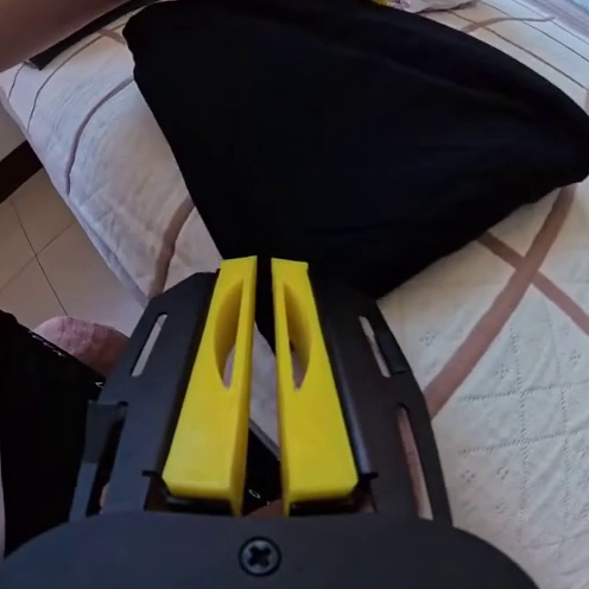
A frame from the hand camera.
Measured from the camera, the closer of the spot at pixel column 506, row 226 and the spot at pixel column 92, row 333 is the spot at pixel column 506, row 226.
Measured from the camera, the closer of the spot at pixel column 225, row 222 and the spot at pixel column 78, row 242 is the spot at pixel column 225, row 222.
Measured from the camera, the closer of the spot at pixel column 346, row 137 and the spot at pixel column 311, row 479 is the spot at pixel column 311, row 479.
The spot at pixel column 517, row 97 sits 0.17 m from the camera.
